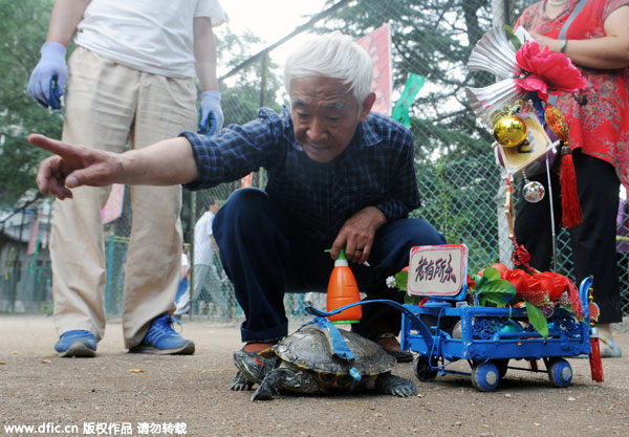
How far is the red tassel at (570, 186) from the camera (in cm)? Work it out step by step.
Endpoints: (568, 145), (572, 228)
Physical span ≈ 30.7 cm
Apparent span = √((572 - 568)² + (228 - 145)²) = 83 px
Focal length ≈ 540 px
Depth = focal length · physical span / apparent span = 540 · 30.7 / 83 = 199.7 cm
